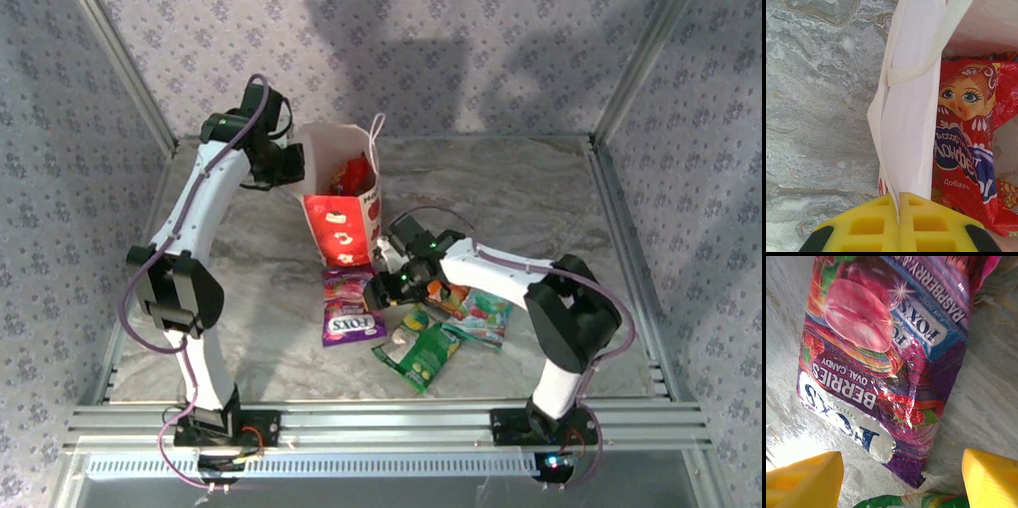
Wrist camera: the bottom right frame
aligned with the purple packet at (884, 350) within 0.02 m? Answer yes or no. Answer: no
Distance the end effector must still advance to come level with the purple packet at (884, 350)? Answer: 3.6 cm
